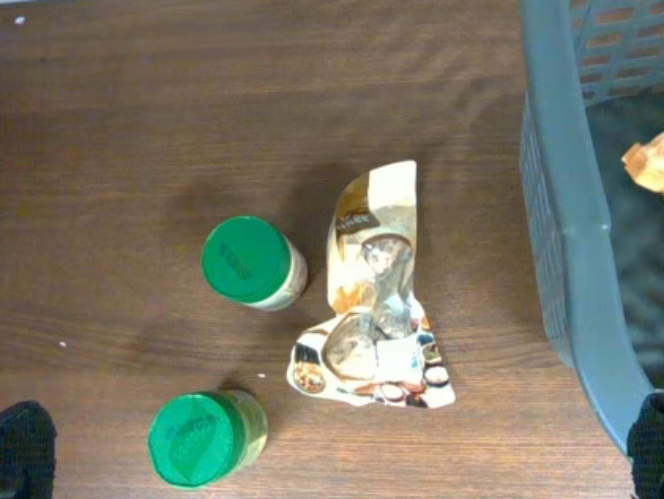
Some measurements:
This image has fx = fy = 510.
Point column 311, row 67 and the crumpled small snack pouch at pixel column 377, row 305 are 10.6 in apart.
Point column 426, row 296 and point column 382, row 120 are 7.0 in apart.
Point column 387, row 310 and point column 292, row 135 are 8.3 in apart.
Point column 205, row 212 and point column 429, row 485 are 12.7 in apart.
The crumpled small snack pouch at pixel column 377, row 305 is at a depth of 16.1 in.
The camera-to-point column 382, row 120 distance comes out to 19.6 in.
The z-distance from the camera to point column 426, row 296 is 17.7 in.
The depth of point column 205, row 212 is 20.3 in.
